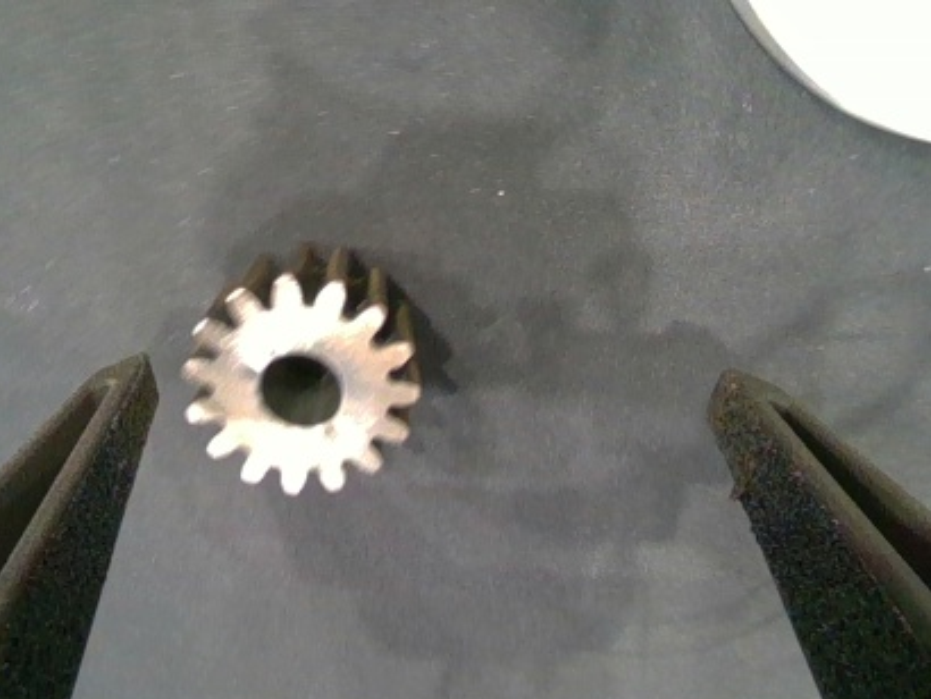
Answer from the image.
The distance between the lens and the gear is 0.14 metres.
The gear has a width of 0.04 metres.
